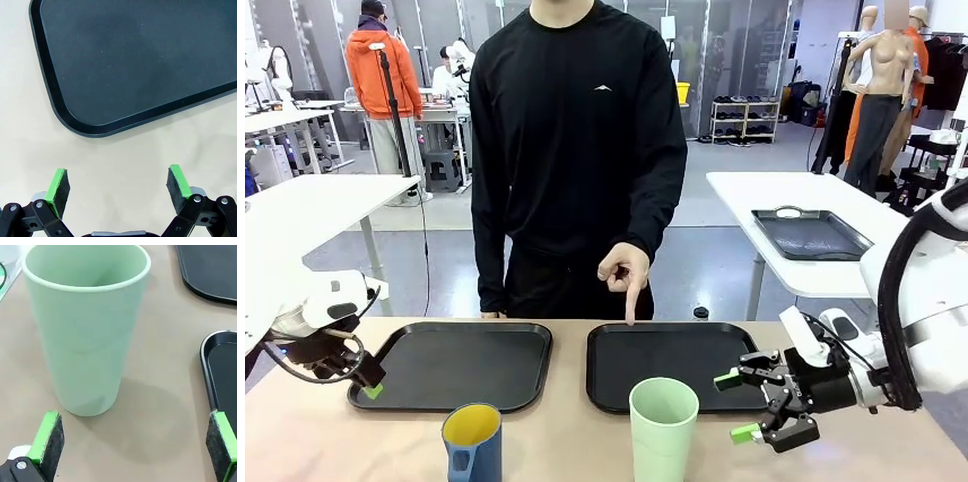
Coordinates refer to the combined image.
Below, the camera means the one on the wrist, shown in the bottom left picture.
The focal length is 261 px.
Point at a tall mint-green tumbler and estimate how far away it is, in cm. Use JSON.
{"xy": [86, 329], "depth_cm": 16.2}
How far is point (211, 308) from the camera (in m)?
0.42
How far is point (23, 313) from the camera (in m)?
0.36
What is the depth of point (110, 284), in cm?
22.4
